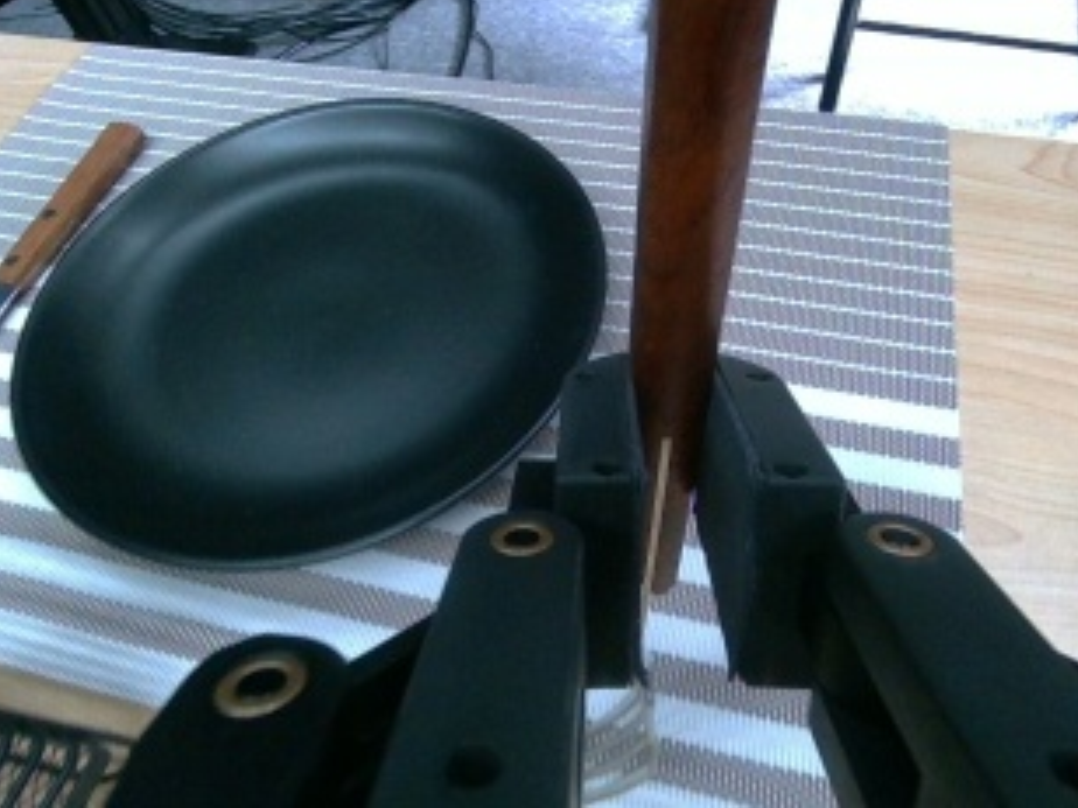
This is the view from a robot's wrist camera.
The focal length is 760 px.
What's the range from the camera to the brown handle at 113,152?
35.8 centimetres
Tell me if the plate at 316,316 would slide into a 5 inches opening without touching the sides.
nope
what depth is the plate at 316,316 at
29.3 centimetres
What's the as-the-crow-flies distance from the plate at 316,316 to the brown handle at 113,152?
16.1 centimetres
